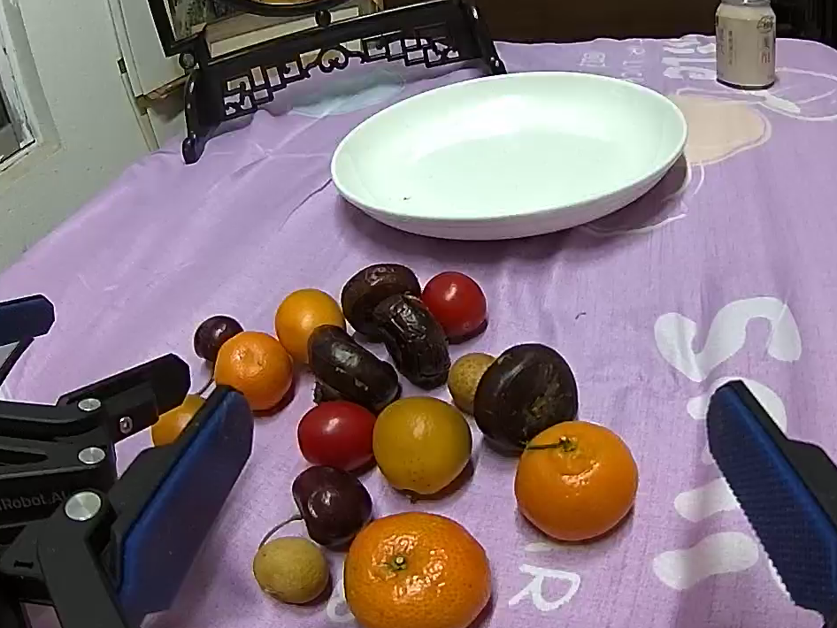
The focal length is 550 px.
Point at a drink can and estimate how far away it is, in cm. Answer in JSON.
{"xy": [744, 17], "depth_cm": 46.3}
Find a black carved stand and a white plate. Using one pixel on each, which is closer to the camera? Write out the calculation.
Black carved stand: pixel (434, 33), depth ~ 63.6 cm
White plate: pixel (527, 152), depth ~ 41.8 cm
Comparison: 41.8 < 63.6
Closer: white plate
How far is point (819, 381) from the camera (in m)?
0.190
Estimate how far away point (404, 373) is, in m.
0.231
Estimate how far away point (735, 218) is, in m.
0.305
